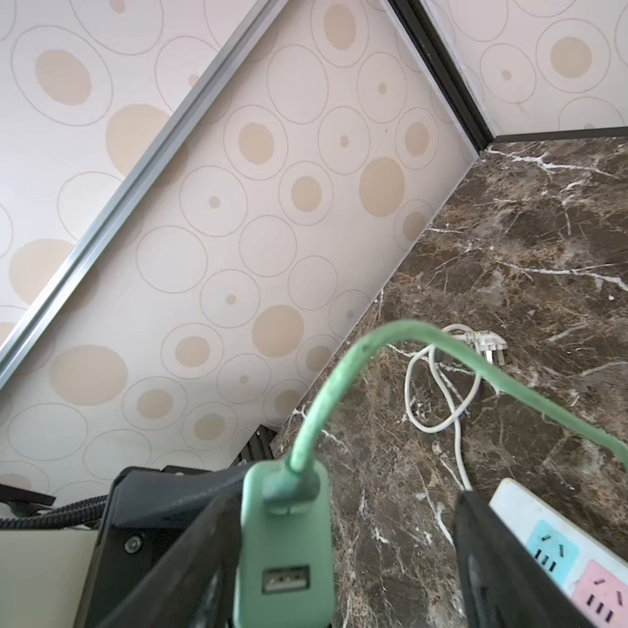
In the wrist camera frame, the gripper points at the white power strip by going down.
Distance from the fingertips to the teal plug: 2.3 cm.
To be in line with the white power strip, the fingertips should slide 19.4 cm right.
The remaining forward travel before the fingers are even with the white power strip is 8.4 cm.
